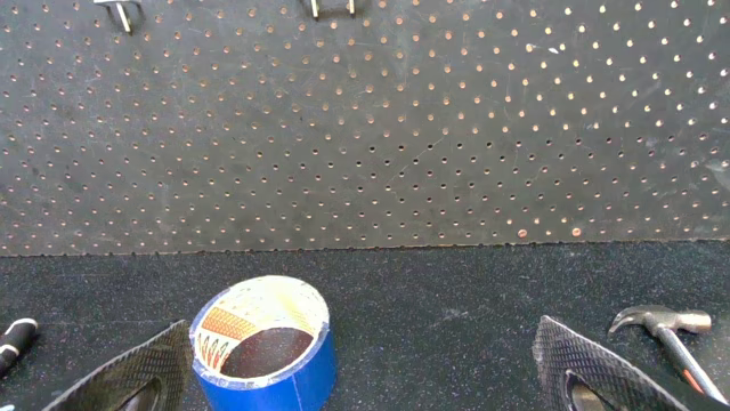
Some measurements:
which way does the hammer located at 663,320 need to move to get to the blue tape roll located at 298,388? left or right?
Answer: Left.
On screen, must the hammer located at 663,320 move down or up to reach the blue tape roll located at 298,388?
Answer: Down.
